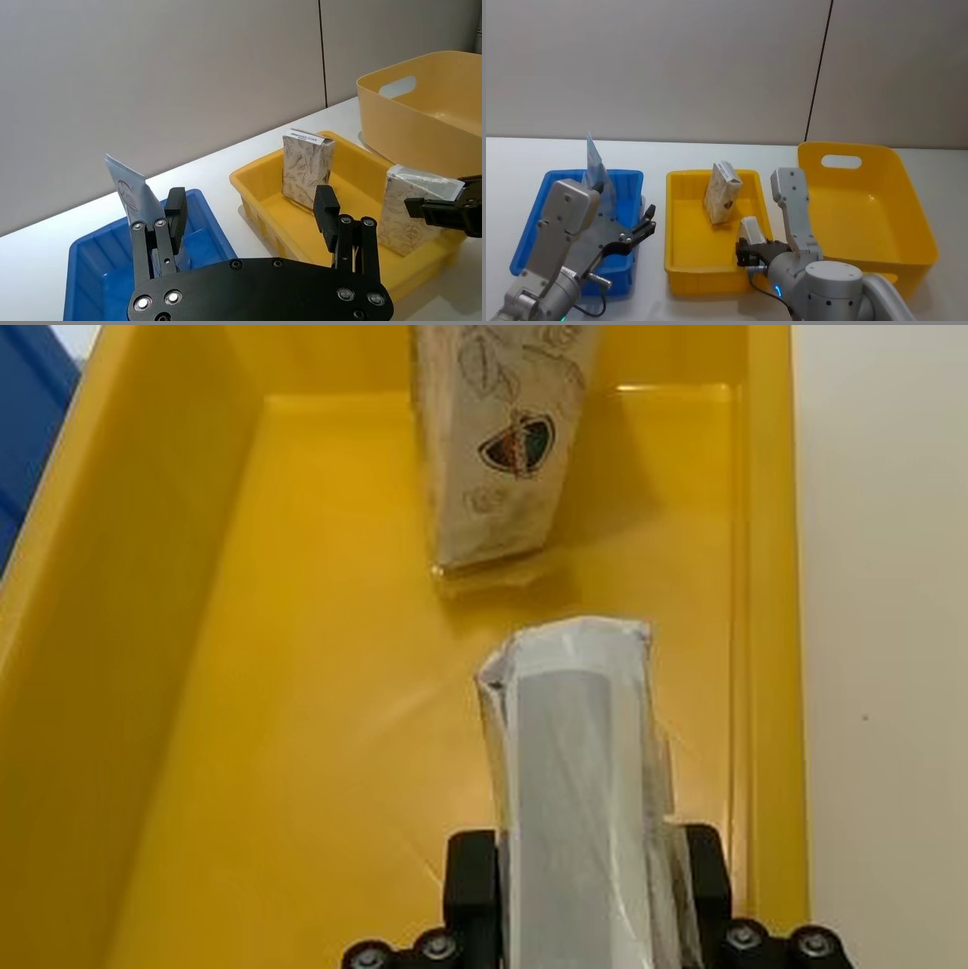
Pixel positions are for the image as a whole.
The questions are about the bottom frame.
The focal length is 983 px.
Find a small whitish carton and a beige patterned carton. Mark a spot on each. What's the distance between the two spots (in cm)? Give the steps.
Small whitish carton: at (578, 746), depth ≈ 16.1 cm
Beige patterned carton: at (506, 400), depth ≈ 22.7 cm
Offset in the image plane ≈ 8.0 cm
Depth offset = 22.7 − 16.1 = 6.6 cm
Total distance = √(offset in the image plane² + depth offset²) = √(8.0² + 6.6²) = 10.4 cm
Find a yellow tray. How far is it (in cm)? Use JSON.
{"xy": [270, 798], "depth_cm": 26.7}
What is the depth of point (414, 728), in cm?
27.0
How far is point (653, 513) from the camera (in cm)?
29.3
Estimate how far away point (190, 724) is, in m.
0.279
